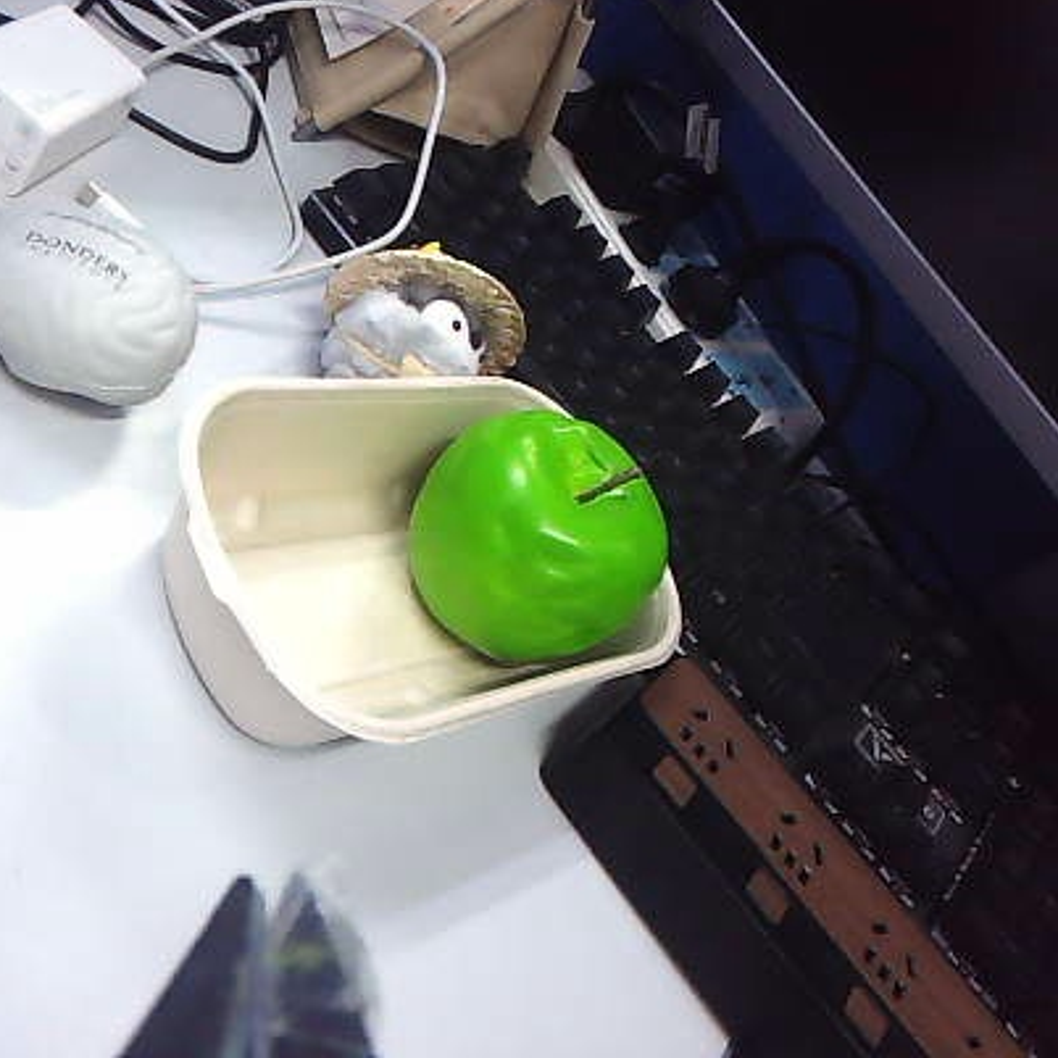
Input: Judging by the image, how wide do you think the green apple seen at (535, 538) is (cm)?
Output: My estimate is 8.0 cm.
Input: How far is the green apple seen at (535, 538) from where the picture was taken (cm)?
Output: Close to 36.2 cm.
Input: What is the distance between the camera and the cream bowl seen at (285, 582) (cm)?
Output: It's 37.6 cm away.
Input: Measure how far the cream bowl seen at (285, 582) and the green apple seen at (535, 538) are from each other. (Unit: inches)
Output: The distance is about 3.1 in.
